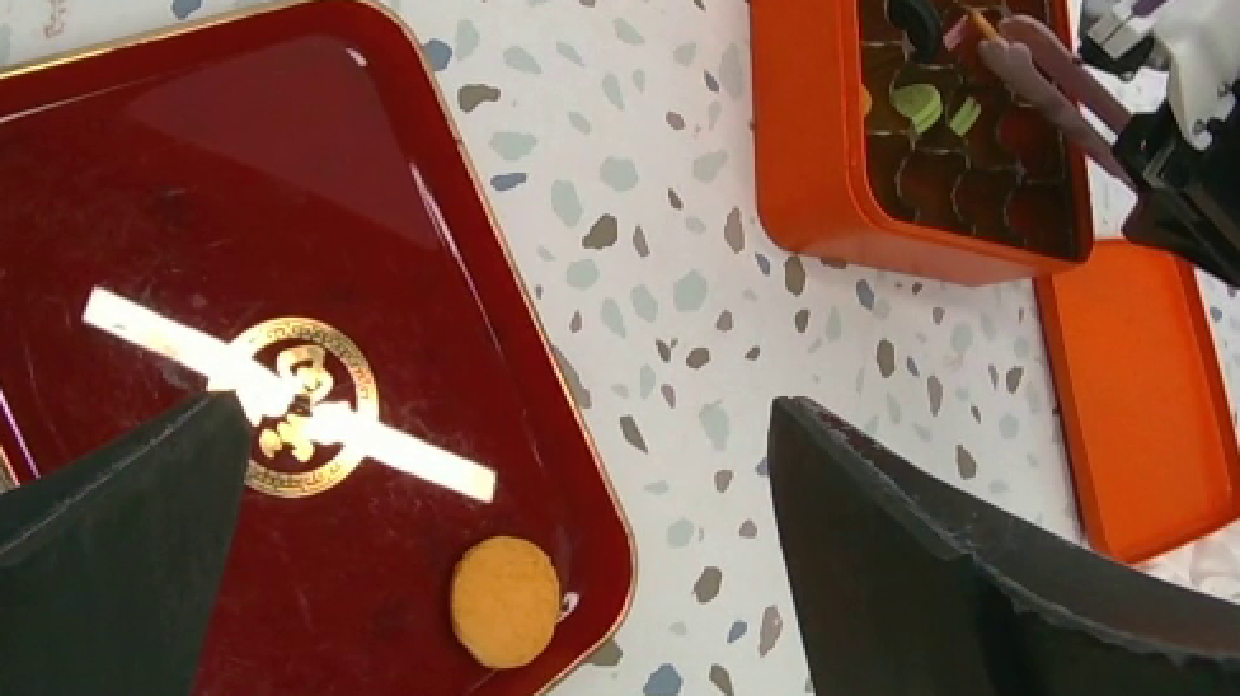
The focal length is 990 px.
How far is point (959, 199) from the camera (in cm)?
47.2
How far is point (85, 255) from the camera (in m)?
0.285
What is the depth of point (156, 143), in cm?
30.1
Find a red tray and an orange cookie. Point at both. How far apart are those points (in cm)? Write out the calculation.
Red tray: at (242, 171), depth ≈ 31.5 cm
Orange cookie: at (506, 588), depth ≈ 33.2 cm
Gap across the image ≈ 16.2 cm
Depth gap = 33.2 - 31.5 = 1.7 cm
Total distance = sqrt(gap across the image^2 + depth gap^2) = sqrt(16.2^2 + 1.7^2) = 16.3 cm
